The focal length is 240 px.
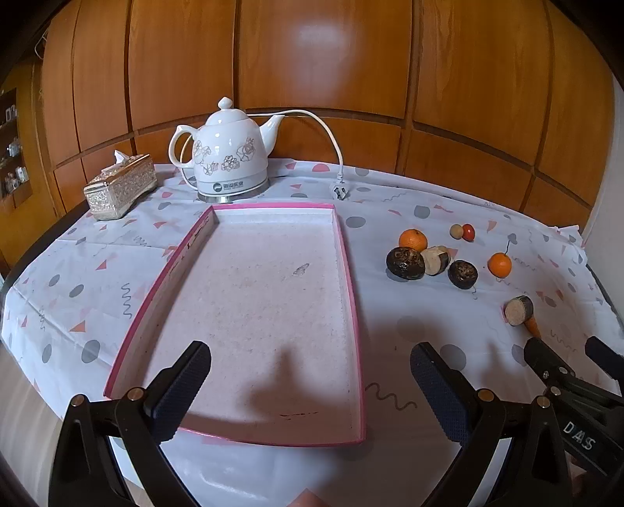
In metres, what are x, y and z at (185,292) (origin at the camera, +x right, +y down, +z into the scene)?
(-0.135, 0.023, 0.236)

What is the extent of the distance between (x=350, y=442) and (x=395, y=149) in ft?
1.75

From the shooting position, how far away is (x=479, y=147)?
15.90 inches

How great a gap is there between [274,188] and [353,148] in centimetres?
20.2

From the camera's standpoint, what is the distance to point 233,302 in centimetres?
23.0

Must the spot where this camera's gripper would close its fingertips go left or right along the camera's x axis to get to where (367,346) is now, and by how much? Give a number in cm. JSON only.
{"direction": "right", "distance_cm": 5.0}

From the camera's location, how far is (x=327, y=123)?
0.45 metres

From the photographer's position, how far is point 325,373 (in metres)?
0.18

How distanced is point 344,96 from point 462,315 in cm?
46.3

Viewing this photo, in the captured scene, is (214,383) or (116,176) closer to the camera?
(214,383)

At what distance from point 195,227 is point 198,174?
17.0cm

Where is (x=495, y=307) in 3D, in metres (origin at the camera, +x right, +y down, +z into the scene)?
(0.240, 0.046, 0.241)

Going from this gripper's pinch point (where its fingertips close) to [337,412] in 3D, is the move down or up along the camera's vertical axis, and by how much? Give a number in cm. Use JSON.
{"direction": "down", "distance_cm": 6.7}

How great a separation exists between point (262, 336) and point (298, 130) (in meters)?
0.46

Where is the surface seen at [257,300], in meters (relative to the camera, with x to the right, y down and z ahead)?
(-0.052, 0.029, 0.232)

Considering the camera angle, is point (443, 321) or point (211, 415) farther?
point (443, 321)

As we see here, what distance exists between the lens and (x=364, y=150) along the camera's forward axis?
47.6 cm

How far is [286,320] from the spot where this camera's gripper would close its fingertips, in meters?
0.09

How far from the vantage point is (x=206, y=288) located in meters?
0.24

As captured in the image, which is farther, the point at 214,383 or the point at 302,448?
the point at 214,383

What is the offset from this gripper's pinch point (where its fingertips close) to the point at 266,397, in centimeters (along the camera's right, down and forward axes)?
(-3.2, 5.9, 2.8)

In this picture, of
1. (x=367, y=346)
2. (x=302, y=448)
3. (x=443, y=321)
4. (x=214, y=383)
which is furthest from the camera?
(x=443, y=321)

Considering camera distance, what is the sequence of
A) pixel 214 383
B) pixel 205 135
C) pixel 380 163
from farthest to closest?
pixel 380 163, pixel 205 135, pixel 214 383

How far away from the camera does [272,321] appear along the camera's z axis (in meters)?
0.21

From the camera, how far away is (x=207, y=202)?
0.42 meters

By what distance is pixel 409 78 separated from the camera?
0.35 m

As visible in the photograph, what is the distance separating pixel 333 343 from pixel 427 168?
1.566ft
